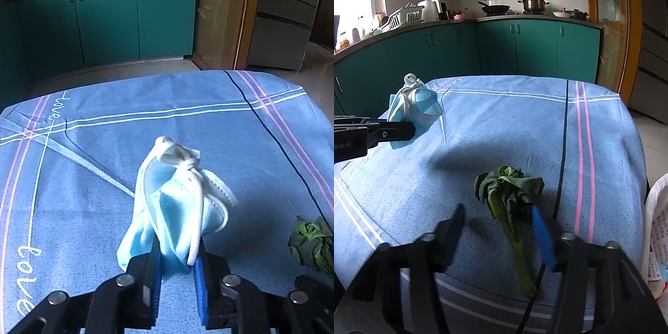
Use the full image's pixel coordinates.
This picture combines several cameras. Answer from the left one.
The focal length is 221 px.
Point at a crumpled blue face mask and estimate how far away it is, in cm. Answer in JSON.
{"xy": [178, 201], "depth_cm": 10.0}
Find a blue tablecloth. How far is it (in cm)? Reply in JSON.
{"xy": [70, 183], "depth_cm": 20.5}
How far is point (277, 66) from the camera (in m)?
1.62
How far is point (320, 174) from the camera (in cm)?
22.7
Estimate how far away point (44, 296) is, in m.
0.14
